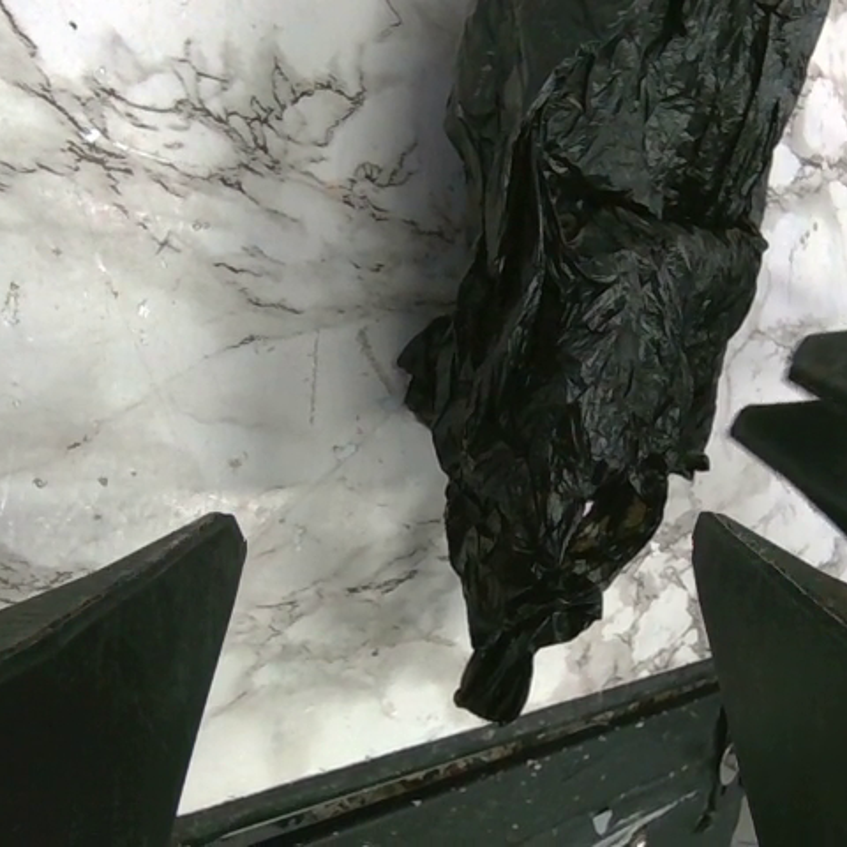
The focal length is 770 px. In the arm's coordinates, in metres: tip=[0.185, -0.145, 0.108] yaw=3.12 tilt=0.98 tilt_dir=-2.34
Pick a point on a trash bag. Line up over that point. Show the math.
Trash bag: at (622, 101)
Spot straight below the gripper: (219, 445)
Gap right in the picture ≈ 0.091 m
Gap up in the picture ≈ 0.096 m
Picture right, in the arm's axes = (cos(yaw), sin(yaw)) = (cos(3.12), sin(3.12)) = (-1.000, 0.022)
Picture up, in the arm's axes = (-sin(yaw), cos(yaw)) = (-0.022, -1.000)
Move = gap right × picture right + gap up × picture up = 0.091 × (-1.000, 0.022) + 0.096 × (-0.022, -1.000) = (-0.093, -0.094) m
New position = tip + move = (0.185, -0.145) + (-0.093, -0.094) = (0.092, -0.239) m
Distance to move = √((-0.093)² + (-0.094)²) = 0.132 m
Lined up already (within 0.02 m)? 0.132 ≥ 0.02, so no
